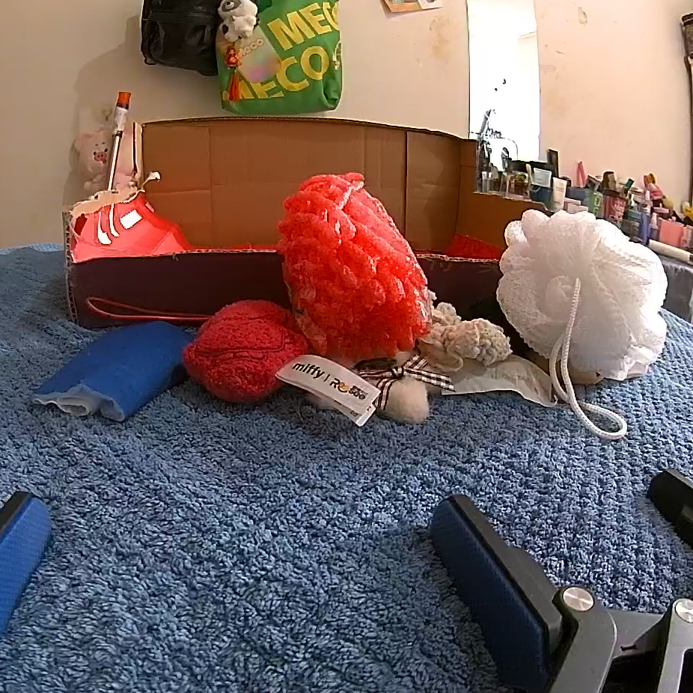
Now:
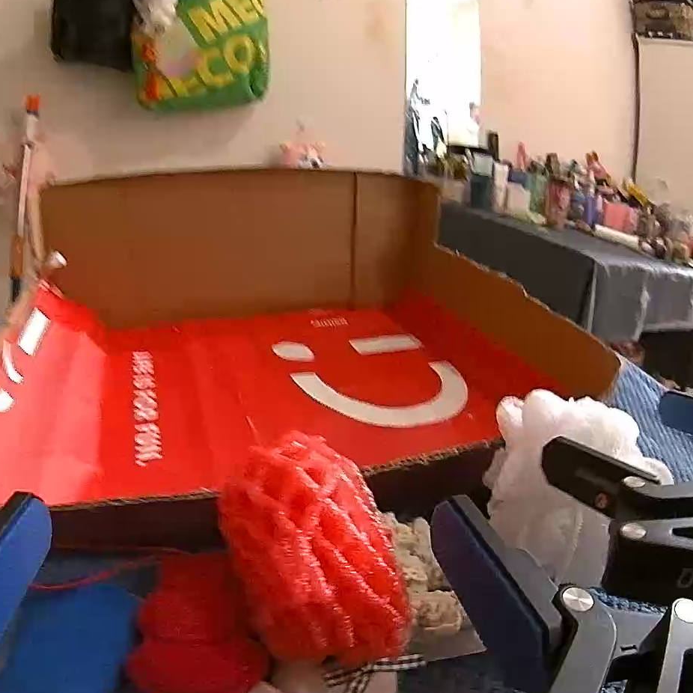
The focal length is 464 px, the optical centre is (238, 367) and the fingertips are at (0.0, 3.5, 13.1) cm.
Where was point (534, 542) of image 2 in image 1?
[541, 299]
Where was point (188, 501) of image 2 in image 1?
[251, 255]
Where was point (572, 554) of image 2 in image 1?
[573, 312]
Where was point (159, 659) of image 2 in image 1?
[210, 332]
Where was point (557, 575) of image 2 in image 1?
[564, 337]
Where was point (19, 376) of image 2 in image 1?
[116, 233]
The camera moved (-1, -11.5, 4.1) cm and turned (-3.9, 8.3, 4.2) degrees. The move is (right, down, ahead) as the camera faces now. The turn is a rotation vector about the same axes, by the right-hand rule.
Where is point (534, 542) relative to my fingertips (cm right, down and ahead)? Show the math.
In image 1: (541, 299)
Lens distortion: too large to triangulate
Depth by eye ≈ 13.9 cm
Right of the camera ≈ 11.2 cm
Down from the camera ≈ 6.6 cm
From the fingertips = (right, down, depth) - fingertips = (11.2, 6.6, 13.9) - (0.0, 3.5, 13.1) = (11.2, 3.1, 0.8) cm
Between the fingers? no
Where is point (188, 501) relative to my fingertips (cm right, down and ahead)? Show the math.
In image 1: (251, 255)
Lens distortion: small
Corrected for the turn = (251, 255) rotated by (3.9, -8.3, -4.2) degrees = (173, 222)
Disparity in y = 222 - 501 = -279 px
Pixels from centre = 222 - 367 = -145 px
Depth = (focal length × move down - pixels from centre × move ahead) / disparity = (464 × (-11.5) - (-145) × 4.1) / (-279) = (-5336 - (-594.5)) / (-279) = -4741.5 / (-279) = 17.0 cm
Right of the camera ≈ -1.9 cm
Down from the camera ≈ 5.1 cm
From the fingertips = (right, down, depth) - fingertips = (-1.9, 5.1, 17.0) - (0.0, 3.5, 13.1) = (-1.9, 1.6, 3.9) cm
Between the fingers? no
